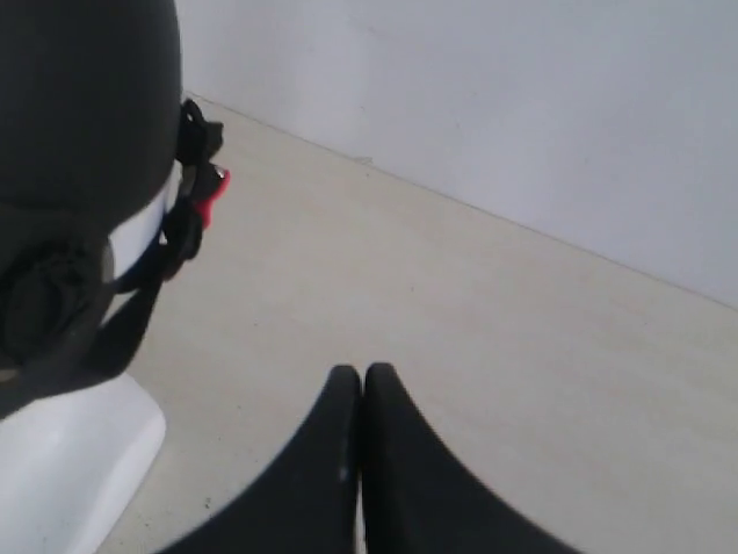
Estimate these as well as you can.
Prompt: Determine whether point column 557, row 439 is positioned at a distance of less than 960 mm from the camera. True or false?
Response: true

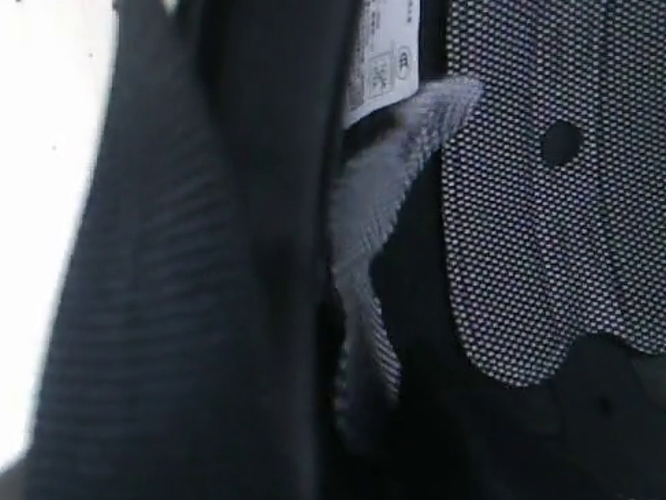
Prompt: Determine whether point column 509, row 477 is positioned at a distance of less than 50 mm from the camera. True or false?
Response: false

